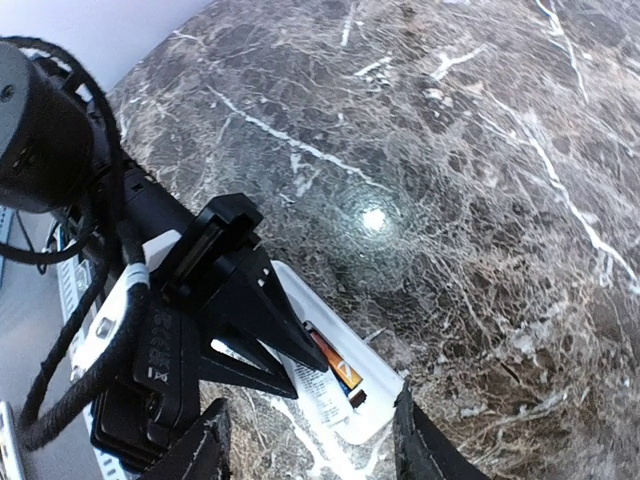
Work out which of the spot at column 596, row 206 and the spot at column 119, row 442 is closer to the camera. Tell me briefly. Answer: Should be the spot at column 119, row 442.
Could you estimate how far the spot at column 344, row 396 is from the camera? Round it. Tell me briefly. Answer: Its depth is about 18 centimetres.
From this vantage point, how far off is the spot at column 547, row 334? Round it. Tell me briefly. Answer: Roughly 16 centimetres from the viewpoint.
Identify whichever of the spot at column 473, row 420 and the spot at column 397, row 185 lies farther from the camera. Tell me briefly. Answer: The spot at column 397, row 185 lies farther out.
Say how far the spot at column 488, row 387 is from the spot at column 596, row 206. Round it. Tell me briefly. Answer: The distance is about 14 centimetres.
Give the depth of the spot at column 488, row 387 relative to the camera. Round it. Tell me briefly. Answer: Looks like 17 centimetres.
